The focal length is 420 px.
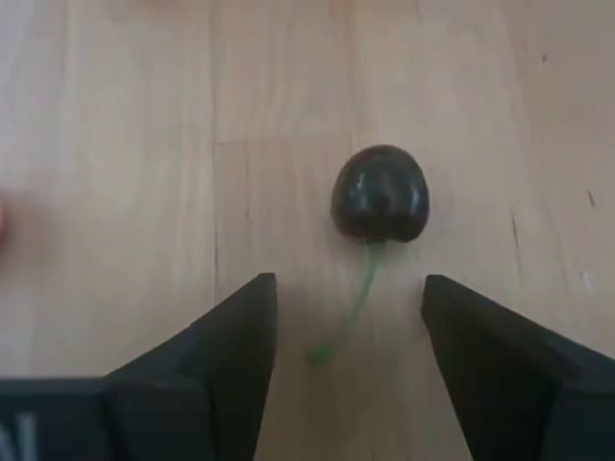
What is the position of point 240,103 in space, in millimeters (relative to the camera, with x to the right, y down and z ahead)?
(-20, -37, 122)

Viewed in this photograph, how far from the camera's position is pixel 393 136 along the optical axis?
0.385 feet

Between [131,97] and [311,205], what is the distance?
0.063m

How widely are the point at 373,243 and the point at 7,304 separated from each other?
0.096 meters

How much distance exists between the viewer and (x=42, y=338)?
0.345 ft

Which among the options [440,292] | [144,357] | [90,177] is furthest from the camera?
[90,177]

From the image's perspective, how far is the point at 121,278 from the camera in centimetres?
10.8

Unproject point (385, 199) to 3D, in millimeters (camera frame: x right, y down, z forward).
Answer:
(17, -7, 93)

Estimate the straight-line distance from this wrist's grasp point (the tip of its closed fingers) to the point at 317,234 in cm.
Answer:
2.1

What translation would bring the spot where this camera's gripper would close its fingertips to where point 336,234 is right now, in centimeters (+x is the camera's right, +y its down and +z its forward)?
(-0.6, -1.7, 0.1)

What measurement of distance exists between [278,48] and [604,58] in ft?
0.326

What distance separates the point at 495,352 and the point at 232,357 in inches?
1.76

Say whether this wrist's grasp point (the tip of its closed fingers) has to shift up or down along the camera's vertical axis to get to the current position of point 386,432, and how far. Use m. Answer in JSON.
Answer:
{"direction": "down", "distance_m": 0.030}

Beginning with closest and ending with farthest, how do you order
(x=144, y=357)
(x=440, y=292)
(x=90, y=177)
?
1. (x=144, y=357)
2. (x=440, y=292)
3. (x=90, y=177)

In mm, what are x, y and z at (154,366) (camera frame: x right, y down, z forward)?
(-23, 20, 62)

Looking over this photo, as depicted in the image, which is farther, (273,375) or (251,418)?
(273,375)

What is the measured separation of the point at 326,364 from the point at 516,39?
112mm

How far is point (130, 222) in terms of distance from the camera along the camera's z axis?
114 mm

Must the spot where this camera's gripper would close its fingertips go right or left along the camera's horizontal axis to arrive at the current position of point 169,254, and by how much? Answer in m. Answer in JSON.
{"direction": "left", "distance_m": 0.050}

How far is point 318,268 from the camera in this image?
10.9cm

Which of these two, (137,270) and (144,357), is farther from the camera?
(137,270)

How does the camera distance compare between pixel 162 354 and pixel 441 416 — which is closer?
pixel 162 354

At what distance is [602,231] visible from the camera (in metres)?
0.110

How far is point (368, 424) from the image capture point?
0.099 meters

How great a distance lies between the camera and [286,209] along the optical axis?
0.113m

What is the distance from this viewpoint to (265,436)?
0.099 metres

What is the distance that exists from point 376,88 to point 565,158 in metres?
0.058
